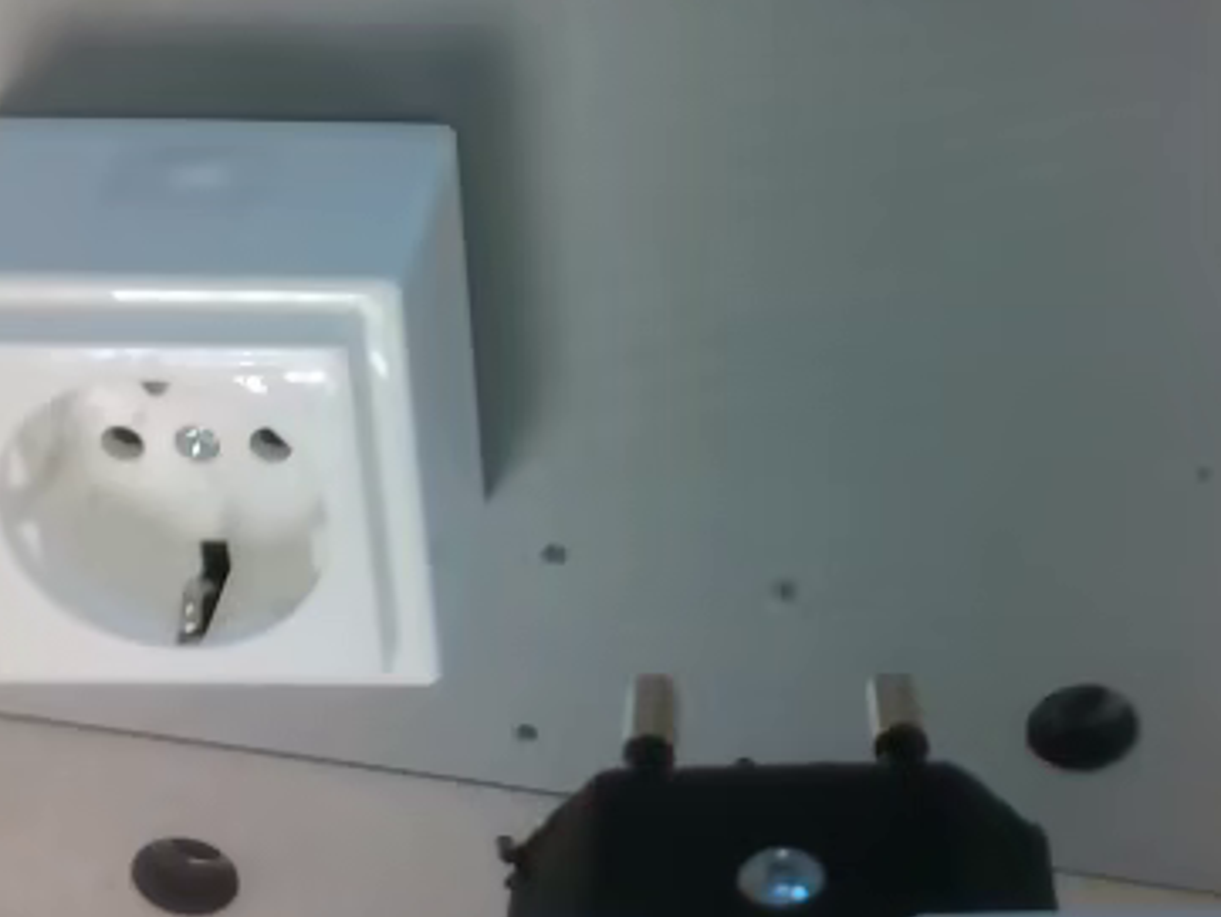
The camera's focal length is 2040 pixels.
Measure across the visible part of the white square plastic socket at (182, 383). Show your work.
True size ~ 7.3 cm
Edge pixels: (182, 123), (182, 681)
Size in pixels = 681 - 123 = 558 px
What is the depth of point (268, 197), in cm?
25.5
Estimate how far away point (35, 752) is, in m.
0.336
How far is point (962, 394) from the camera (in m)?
0.295
